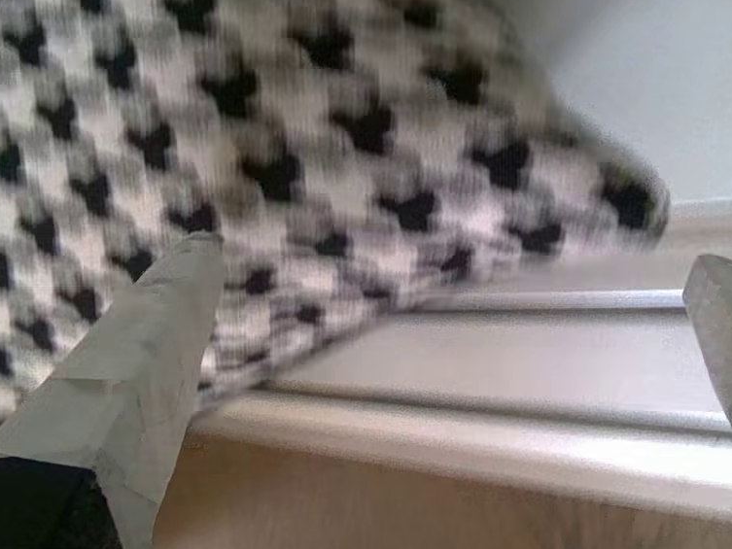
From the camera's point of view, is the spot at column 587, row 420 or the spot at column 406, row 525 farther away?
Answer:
spot at column 406, row 525
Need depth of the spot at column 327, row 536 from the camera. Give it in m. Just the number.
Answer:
0.409
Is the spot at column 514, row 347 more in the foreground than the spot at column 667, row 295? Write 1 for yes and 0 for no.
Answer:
0
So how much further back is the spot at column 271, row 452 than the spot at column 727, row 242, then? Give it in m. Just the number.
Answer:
0.240
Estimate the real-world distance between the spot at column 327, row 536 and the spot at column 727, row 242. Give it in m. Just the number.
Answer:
0.317
